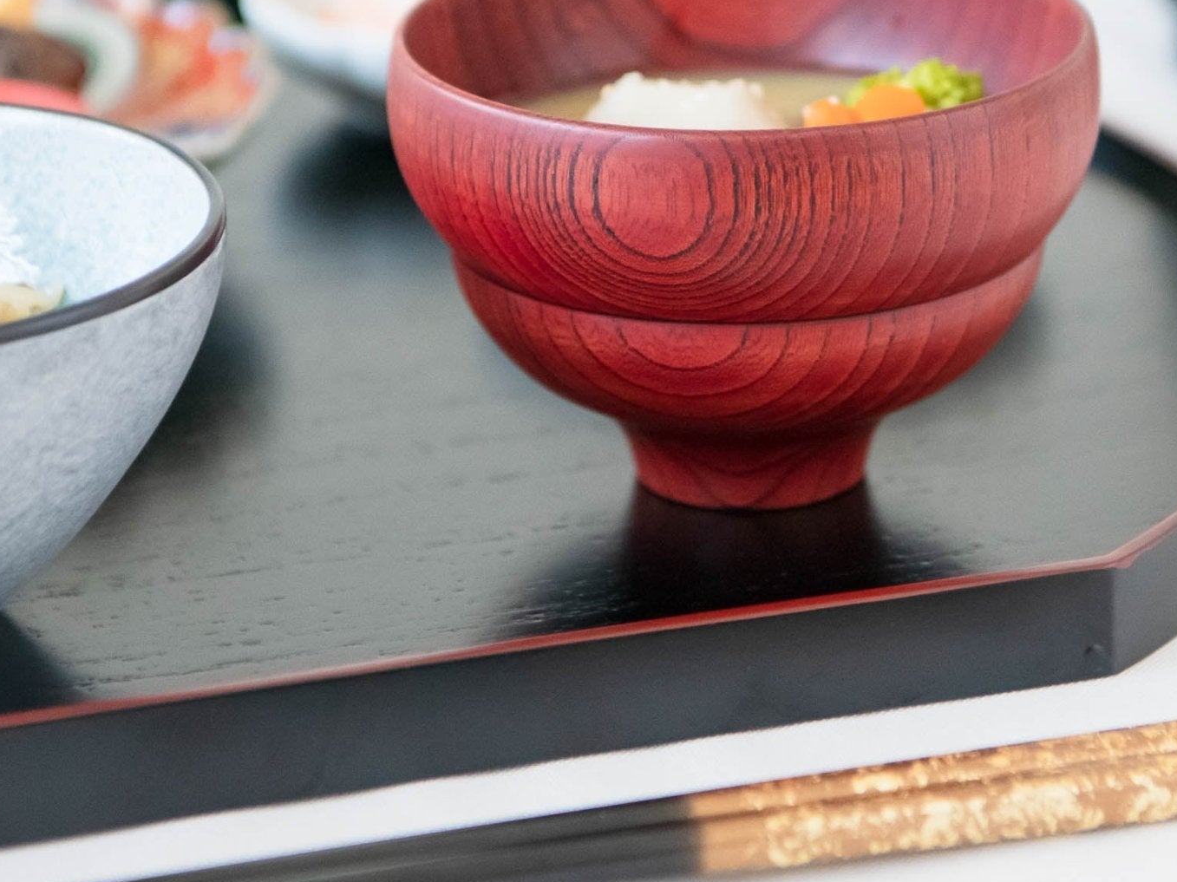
The pedestal foot of red bowl located at (750, 467) length?
3.9 cm

Let me know the depth of the rim of red bowl located at (747, 133).
53.7 cm

